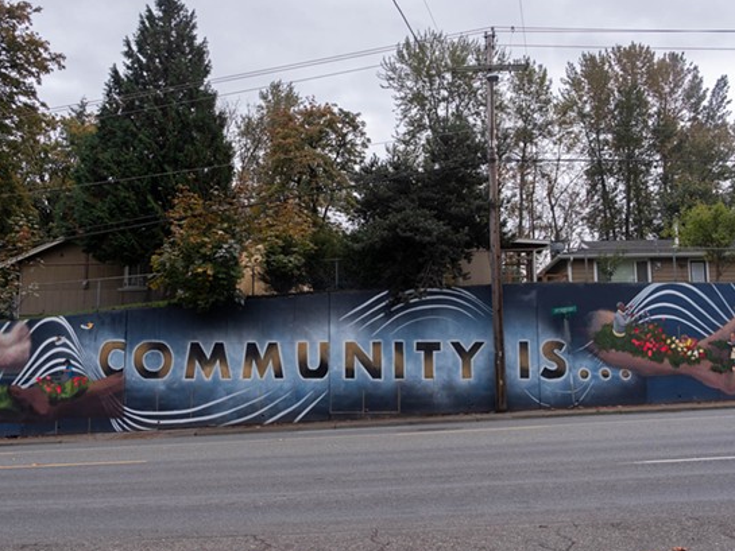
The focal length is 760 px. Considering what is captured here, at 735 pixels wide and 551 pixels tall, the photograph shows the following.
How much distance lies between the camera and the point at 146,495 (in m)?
9.40

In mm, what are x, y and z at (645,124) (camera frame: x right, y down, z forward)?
(16689, -9081, 45704)

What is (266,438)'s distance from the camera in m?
17.0

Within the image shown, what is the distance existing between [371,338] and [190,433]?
562cm

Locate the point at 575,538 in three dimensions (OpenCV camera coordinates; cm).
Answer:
(176, 222, 646)

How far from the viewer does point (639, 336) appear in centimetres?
2154

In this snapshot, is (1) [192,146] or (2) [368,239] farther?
(1) [192,146]

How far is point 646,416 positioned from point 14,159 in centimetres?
2721

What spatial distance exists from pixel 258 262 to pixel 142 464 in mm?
9534

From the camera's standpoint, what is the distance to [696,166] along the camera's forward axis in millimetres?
44838

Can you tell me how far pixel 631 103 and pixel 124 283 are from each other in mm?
31285

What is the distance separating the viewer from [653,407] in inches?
811

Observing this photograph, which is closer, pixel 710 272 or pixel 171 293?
pixel 171 293

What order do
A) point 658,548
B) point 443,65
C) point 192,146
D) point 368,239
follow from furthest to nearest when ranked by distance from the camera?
point 443,65, point 192,146, point 368,239, point 658,548

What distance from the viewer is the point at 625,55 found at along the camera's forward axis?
153 ft

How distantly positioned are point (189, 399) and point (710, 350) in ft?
49.0

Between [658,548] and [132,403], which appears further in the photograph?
[132,403]

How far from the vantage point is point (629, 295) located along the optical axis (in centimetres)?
2161

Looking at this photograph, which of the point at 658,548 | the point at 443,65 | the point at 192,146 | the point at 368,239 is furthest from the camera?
the point at 443,65

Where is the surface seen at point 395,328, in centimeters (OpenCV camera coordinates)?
(80, 150, 2161)

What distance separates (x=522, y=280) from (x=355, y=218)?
7.13 meters

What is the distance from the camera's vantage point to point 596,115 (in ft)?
150

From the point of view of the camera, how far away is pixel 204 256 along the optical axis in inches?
832
